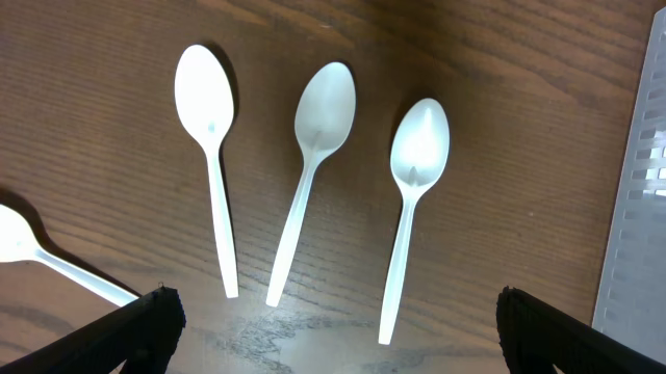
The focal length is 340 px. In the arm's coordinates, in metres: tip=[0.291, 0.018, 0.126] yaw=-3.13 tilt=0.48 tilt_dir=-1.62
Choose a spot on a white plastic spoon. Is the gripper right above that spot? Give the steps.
White plastic spoon: at (204, 98)
Where the gripper would land: (328, 240)
Error right in the image: about -0.083 m
Error up in the image: about 0.095 m
Image right, in the arm's axes = (cos(yaw), sin(yaw)) = (cos(-3.13), sin(-3.13)) = (-1.000, -0.012)
Image up, in the arm's axes = (-sin(yaw), cos(yaw)) = (0.012, -1.000)
Move = error right * image right + error up * image up = -0.083 * (-1.000, -0.012) + 0.095 * (0.012, -1.000) = (0.084, -0.094) m
Goal = tip + move = (0.291, 0.018) + (0.084, -0.094) = (0.375, -0.076) m
Distance to move = sqrt(0.084^2 + (-0.094)^2) = 0.126 m
Lined up (within 0.02 m)? 0.126 >= 0.02, so no
